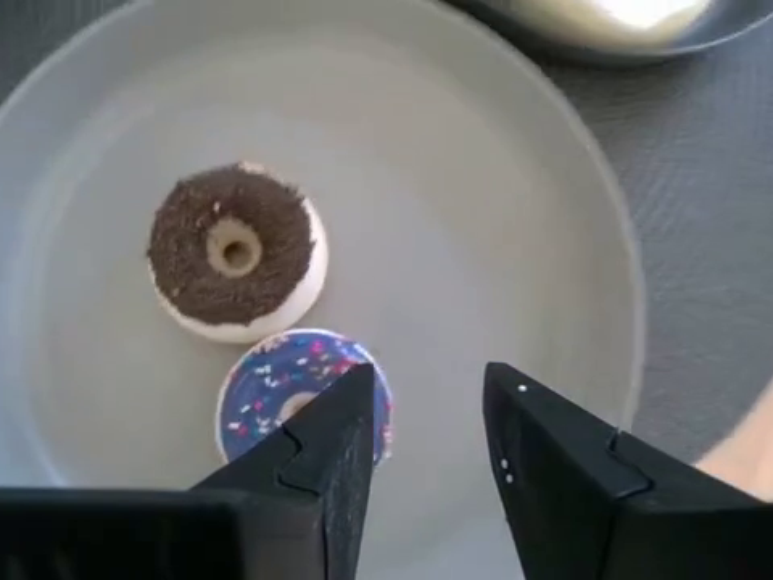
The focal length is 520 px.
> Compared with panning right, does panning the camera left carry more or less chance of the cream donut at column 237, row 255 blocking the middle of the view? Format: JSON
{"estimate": "more"}
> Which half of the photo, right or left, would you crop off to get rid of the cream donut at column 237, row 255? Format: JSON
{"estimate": "left"}
